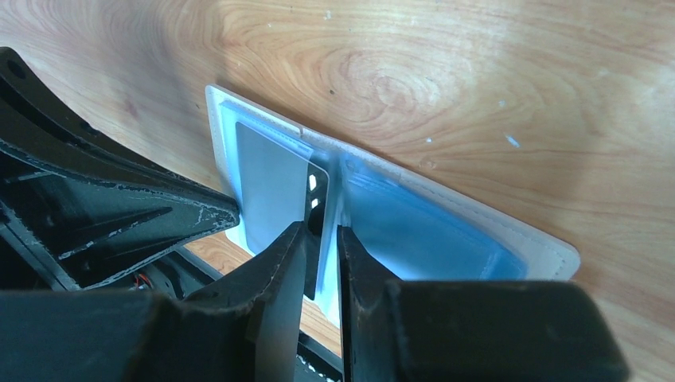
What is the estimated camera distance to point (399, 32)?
0.101 m

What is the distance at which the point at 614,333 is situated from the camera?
0.101 metres

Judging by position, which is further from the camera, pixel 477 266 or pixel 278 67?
pixel 278 67

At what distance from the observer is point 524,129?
0.092m

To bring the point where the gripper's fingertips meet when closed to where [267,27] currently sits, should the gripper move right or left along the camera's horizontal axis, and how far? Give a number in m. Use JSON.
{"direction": "left", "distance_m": 0.019}

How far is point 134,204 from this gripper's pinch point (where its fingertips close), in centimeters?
8.9

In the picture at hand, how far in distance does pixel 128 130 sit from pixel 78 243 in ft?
0.409

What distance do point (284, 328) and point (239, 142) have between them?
3.68 inches

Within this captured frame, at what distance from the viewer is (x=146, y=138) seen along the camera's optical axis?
23.9 cm

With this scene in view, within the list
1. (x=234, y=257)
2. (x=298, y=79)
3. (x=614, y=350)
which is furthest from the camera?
(x=234, y=257)

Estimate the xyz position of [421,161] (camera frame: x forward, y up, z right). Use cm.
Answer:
(11.5, 0.9, 3.0)

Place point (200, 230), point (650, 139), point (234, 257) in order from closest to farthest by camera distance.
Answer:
1. point (650, 139)
2. point (200, 230)
3. point (234, 257)

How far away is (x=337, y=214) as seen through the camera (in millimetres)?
140

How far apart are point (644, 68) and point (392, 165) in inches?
2.69

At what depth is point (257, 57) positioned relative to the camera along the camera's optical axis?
140mm

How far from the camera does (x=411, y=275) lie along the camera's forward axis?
0.129 meters

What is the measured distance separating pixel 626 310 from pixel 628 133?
0.173 feet

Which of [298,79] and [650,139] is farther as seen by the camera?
[298,79]

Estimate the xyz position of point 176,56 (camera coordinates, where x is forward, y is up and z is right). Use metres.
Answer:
(0.175, 0.068, -0.081)

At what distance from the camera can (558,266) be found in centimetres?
9.9

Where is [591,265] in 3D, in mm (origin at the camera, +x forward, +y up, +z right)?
(96, -22, 74)

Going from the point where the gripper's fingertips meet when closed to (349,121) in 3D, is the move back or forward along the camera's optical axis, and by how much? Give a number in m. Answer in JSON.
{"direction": "back", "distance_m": 0.023}

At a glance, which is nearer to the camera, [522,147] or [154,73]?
[522,147]

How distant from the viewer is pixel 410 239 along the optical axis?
12.3cm

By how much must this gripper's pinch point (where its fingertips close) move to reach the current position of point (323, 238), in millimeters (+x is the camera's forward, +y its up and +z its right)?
(1, -4, 1)

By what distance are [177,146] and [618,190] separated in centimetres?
21.6
